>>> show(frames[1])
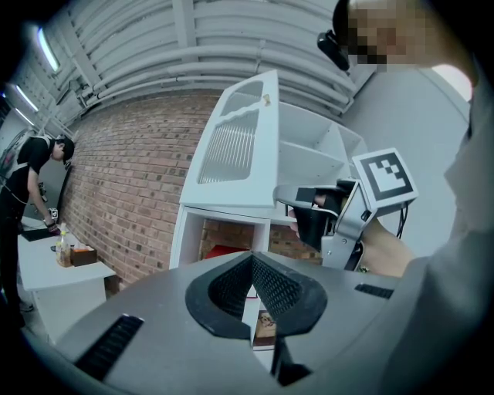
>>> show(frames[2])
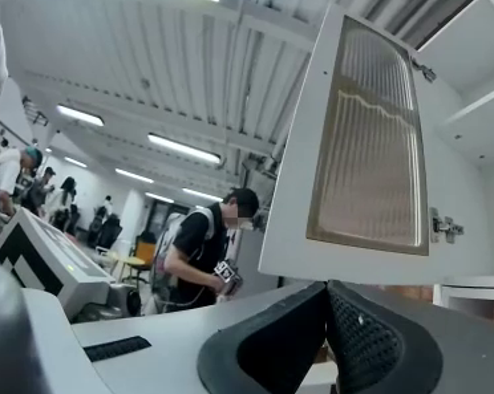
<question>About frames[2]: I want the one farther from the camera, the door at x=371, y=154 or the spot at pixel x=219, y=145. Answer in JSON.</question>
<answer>{"result": "spot at pixel x=219, y=145"}</answer>
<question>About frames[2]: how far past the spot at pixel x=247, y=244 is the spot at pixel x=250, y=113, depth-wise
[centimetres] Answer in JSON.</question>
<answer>{"result_cm": 36}</answer>
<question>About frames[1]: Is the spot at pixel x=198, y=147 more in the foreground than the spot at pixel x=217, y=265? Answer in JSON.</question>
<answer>{"result": false}</answer>
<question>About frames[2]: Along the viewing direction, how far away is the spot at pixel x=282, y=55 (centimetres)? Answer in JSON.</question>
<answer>{"result_cm": 156}</answer>
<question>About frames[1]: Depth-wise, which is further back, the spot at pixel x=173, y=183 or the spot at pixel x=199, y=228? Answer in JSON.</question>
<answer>{"result": "spot at pixel x=173, y=183"}</answer>
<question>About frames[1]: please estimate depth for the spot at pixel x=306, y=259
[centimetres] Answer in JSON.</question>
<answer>{"result_cm": 63}</answer>
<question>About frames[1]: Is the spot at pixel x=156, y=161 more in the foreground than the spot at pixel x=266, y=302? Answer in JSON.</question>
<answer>{"result": false}</answer>
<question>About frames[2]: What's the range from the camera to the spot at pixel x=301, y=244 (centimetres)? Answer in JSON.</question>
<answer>{"result_cm": 22}</answer>
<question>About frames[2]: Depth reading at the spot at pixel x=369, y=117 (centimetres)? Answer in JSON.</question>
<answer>{"result_cm": 27}</answer>
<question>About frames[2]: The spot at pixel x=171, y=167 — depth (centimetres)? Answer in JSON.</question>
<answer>{"result_cm": 450}</answer>
